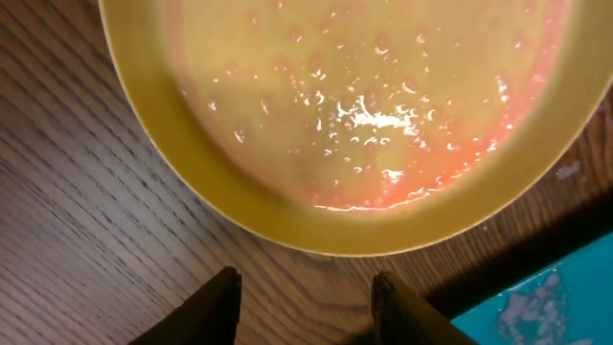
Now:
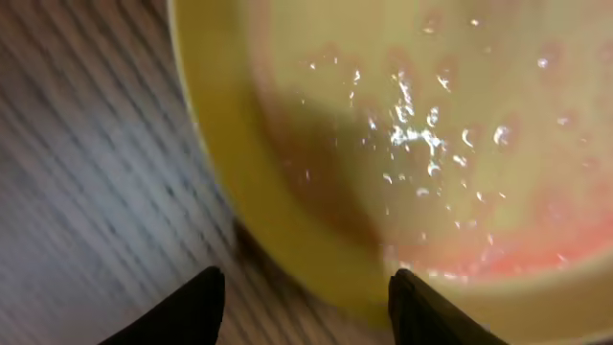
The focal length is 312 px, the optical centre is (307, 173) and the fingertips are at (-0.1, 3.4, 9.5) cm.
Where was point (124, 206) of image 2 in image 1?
[114, 200]
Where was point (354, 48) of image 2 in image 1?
[248, 59]
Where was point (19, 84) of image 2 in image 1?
[23, 126]
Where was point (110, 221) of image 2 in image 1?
[106, 214]
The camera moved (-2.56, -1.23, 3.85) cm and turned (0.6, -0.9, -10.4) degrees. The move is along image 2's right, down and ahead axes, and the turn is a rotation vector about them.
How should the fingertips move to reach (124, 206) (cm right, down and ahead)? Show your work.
Match in image 1: (114, 200)
Lens distortion: small
Corrected for the turn = (114, 200) rotated by (-0.6, 0.9, 10.4) degrees = (119, 168)
Shift in y = 168 − 206 = -38 px
Pixels from centre = 168 − 173 = -5 px
Depth = (focal length × move down − pixels from centre × move ahead) ÷ shift = (312 × (-1.23) − (-5) × 3.85) ÷ (-38) = (-383.76 − (-19.25)) ÷ (-38) = -364.51 ÷ (-38) = 9.6 cm
Right of the camera = (x − centre x) × depth ÷ focal length = (124 − 307) × 9.6 ÷ 312 = -5.6 cm
Down from the camera = (y − centre y) × depth ÷ focal length = (206 − 173) × 9.6 ÷ 312 = 1.0 cm
Offset = (right, down, depth) − fingertips = (-5.6, 1.0, 9.6) − (-0.1, 3.4, 9.5) = (-5.5, -2.4, 0.1) cm
Between the fingers? no
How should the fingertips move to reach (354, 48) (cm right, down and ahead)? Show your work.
Match in image 1: (248, 59)
Lens distortion: small
Corrected for the turn = (248, 59) rotated by (-0.6, 0.9, 10.4) degrees = (274, 55)
Shift in x = 274 − 354 = -80 px
Pixels from centre = 274 − 307 = -33 px
Depth = (focal length × move right − pixels from centre × move ahead) ÷ shift = (312 × (-2.56) − (-33) × 3.85) ÷ (-80) = (-798.72 − (-127.05)) ÷ (-80) = -671.67 ÷ (-80) = 8.4 cm
Right of the camera = (x − centre x) × depth ÷ focal length = (354 − 307) × 8.4 ÷ 312 = 1.3 cm
Down from the camera = (y − centre y) × depth ÷ focal length = (48 − 173) × 8.4 ÷ 312 = -3.4 cm
Offset = (right, down, depth) − fingertips = (1.3, -3.4, 8.4) − (-0.1, 3.4, 9.5) = (1.4, -6.8, -1.1) cm
Between the fingers? no
